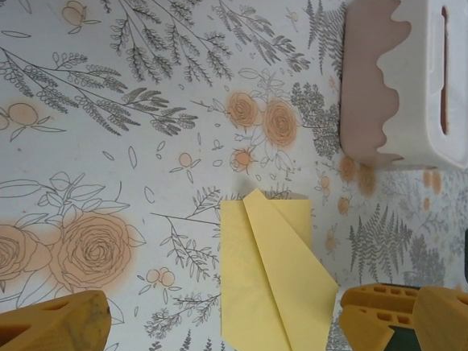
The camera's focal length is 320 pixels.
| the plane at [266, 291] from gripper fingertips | 0.169 m |
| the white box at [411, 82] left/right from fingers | right by 0.131 m |
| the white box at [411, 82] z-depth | 0.271 m |
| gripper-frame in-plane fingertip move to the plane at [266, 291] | right by 0.006 m; down by 0.114 m |
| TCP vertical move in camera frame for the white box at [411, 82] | up |
